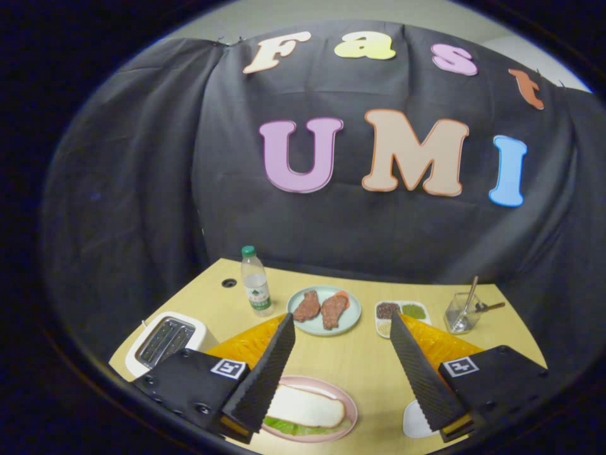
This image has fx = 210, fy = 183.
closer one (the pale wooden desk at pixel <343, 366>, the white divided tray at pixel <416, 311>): the pale wooden desk
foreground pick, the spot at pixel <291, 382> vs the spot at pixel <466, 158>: the spot at pixel <291, 382>
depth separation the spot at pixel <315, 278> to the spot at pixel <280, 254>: 15.0 centimetres
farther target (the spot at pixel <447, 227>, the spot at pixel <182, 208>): the spot at pixel <182, 208>
